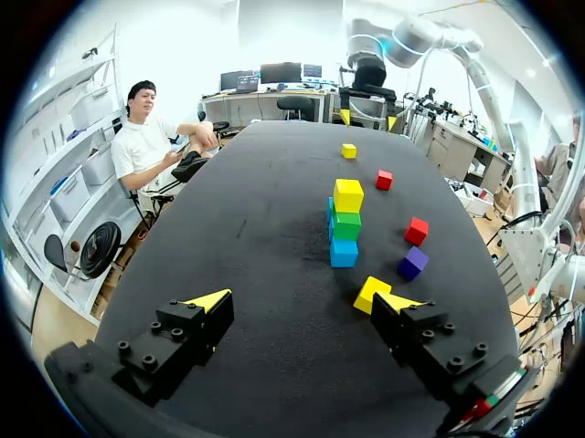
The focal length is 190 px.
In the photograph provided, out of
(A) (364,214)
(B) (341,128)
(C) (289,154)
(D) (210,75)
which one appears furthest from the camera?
(D) (210,75)

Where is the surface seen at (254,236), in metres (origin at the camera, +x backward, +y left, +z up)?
(-0.282, 0.070, -0.020)

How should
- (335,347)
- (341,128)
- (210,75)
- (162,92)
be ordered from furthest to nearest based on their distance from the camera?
(210,75) > (162,92) > (341,128) > (335,347)

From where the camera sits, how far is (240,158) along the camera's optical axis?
1.542 ft

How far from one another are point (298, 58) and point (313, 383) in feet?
10.762

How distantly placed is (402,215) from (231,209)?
0.314m

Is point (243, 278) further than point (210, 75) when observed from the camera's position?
No

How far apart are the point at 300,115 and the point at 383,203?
64.49 inches

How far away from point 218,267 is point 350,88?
0.447 m

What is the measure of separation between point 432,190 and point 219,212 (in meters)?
0.491

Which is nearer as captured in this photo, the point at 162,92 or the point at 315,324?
the point at 315,324

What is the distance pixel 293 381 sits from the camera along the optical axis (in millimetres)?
145

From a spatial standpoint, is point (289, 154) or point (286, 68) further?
point (286, 68)

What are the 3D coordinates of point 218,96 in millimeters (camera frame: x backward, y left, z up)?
(-2103, 1181, 1804)

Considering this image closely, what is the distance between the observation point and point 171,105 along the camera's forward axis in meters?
1.604

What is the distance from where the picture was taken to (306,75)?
2252 millimetres

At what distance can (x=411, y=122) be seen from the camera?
2.053 metres

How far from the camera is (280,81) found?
2307 mm

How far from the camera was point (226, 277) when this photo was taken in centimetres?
22.9

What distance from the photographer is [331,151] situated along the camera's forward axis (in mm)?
509

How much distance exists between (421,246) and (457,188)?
1928 mm

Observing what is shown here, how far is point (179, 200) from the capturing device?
34.2 centimetres

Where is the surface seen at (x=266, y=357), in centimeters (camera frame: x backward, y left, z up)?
(-16.3, 3.6, -14.0)
